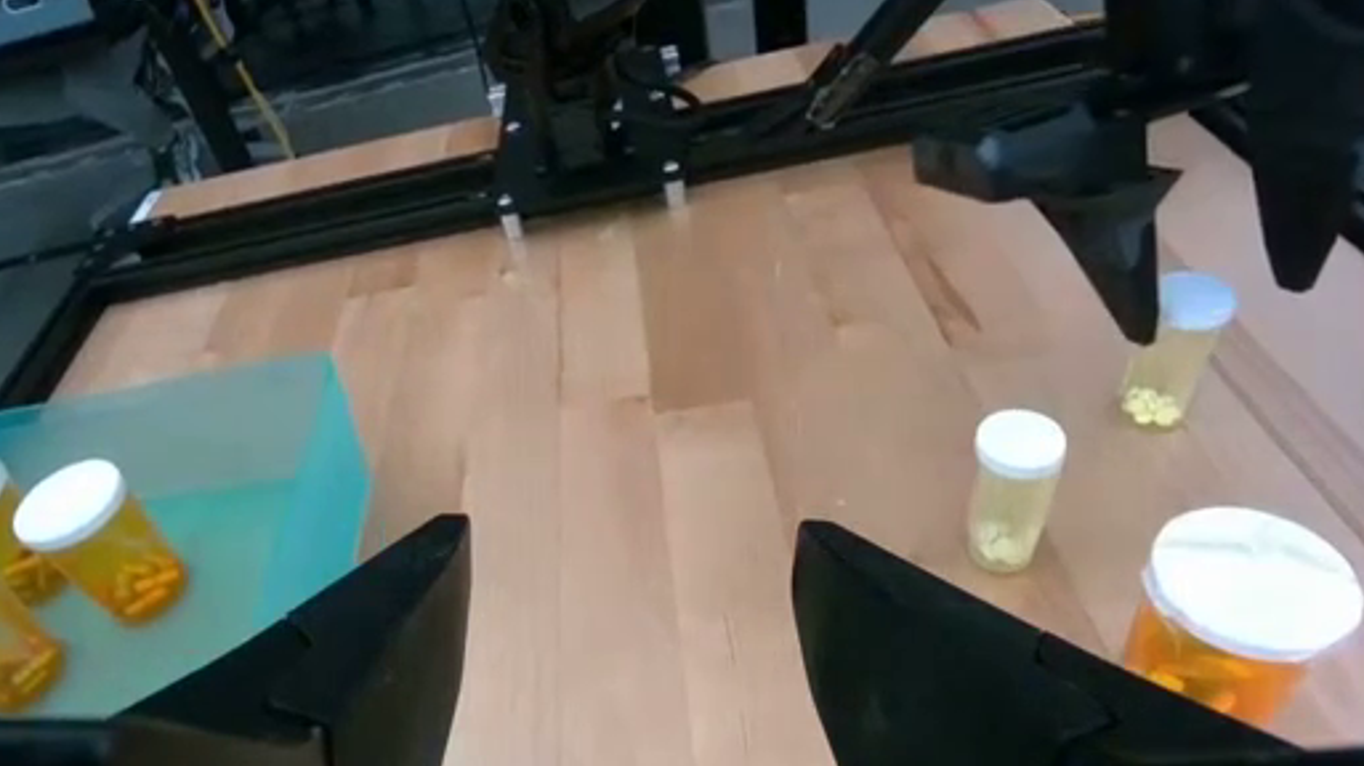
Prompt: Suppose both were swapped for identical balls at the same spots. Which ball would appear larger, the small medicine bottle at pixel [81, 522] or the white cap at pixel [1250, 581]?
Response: the white cap

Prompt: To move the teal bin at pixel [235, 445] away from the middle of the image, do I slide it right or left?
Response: left

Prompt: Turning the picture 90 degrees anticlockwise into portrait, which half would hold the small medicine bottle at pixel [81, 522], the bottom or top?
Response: bottom

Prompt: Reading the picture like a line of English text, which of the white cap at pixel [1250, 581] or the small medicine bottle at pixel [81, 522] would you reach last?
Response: the white cap

